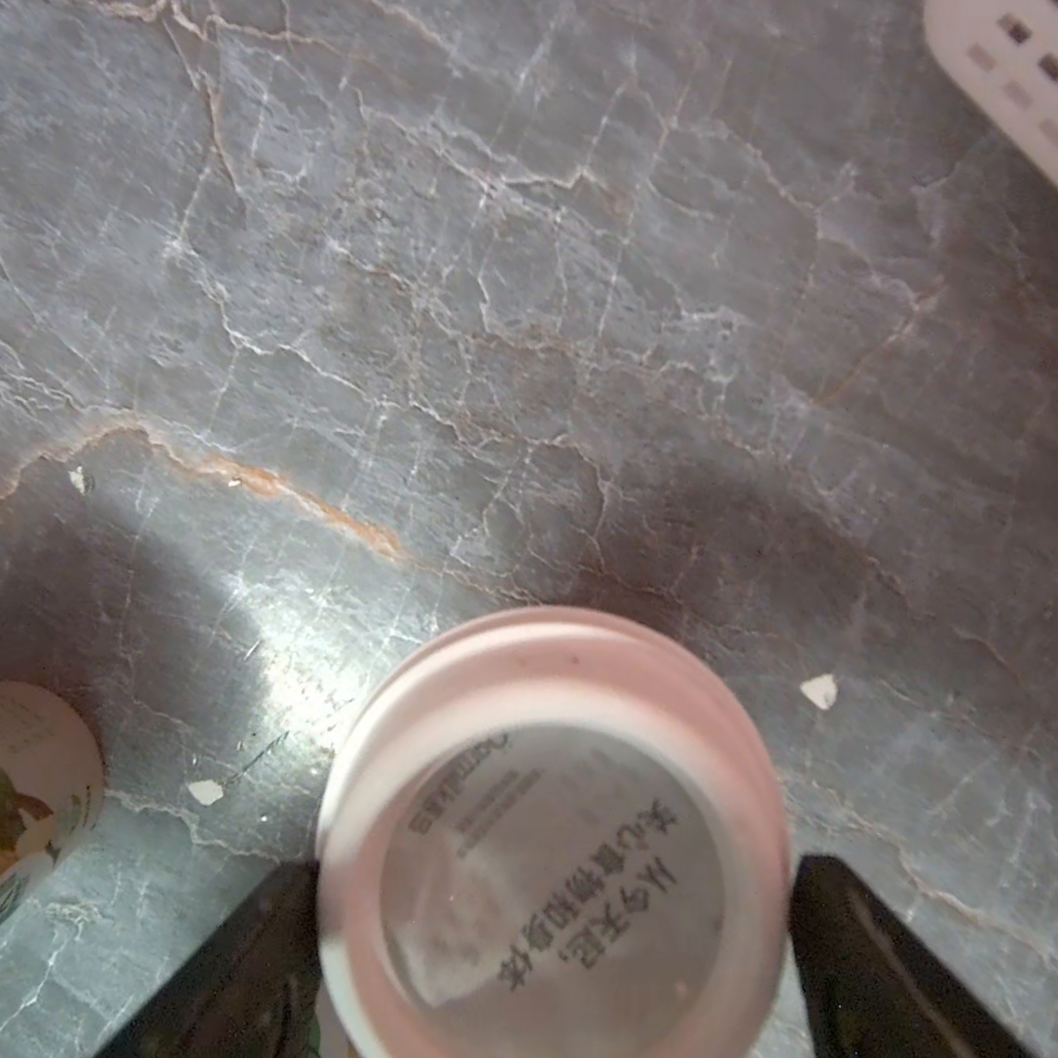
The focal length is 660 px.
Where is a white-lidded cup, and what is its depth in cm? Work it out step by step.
Location: (552, 837)
Edges: (320, 865), (790, 865)
Size in pixels = 790 - 320 = 470 px
True size ≈ 6.3 cm
Distance from the camera = focal length * true size / size in pixels = 660 * 6.3 / 470 = 8.8 cm
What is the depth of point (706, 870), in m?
0.091
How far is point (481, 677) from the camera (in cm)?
8.9
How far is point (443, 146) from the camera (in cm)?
15.9
